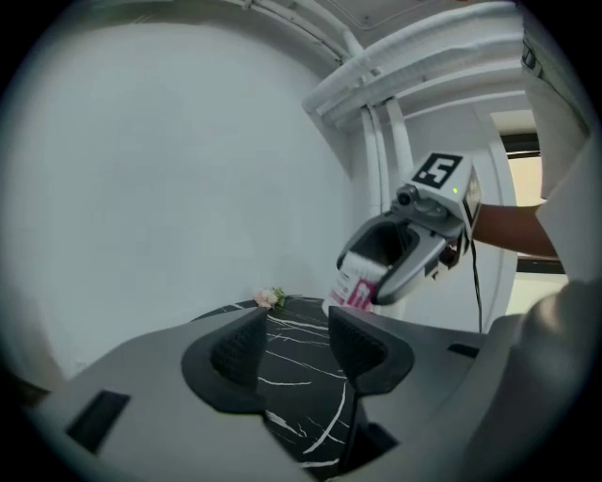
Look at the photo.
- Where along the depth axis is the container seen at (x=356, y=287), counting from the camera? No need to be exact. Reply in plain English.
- From where the picture was taken, the container seen at (x=356, y=287) is about 138 millimetres away.
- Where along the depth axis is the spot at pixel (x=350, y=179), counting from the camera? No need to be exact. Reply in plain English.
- From where the picture was taken, the spot at pixel (x=350, y=179) is about 1204 millimetres away.
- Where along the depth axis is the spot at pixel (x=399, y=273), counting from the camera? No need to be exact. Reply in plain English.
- From where the picture was taken, the spot at pixel (x=399, y=273) is about 115 millimetres away.
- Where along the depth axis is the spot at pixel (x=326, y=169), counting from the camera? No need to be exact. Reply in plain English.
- From where the picture was taken, the spot at pixel (x=326, y=169) is about 1007 millimetres away.
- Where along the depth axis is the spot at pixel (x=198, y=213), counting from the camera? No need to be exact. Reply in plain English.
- From where the picture was taken, the spot at pixel (x=198, y=213) is about 530 millimetres away.
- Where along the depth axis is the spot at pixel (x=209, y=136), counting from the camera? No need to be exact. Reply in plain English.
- From where the picture was taken, the spot at pixel (x=209, y=136) is about 523 millimetres away.
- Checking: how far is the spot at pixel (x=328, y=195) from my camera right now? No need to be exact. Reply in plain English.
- From the lens, the spot at pixel (x=328, y=195) is about 1022 millimetres away.
